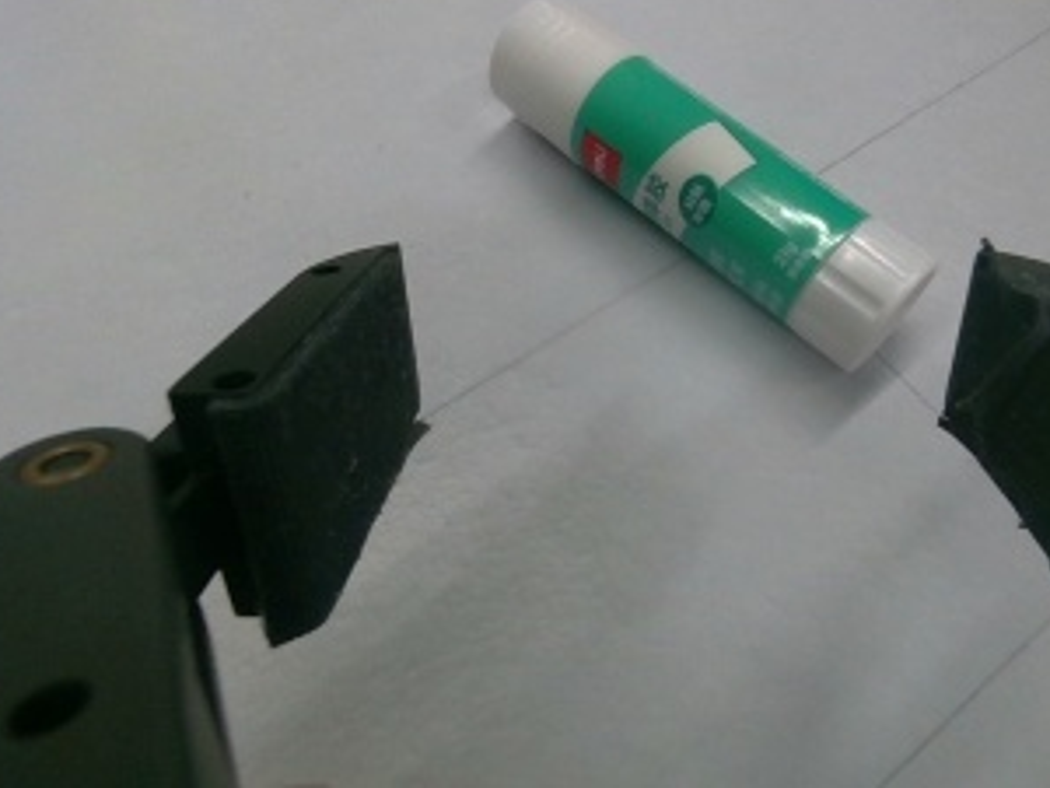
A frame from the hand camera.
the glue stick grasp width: 2.3 cm
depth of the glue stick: 12.9 cm
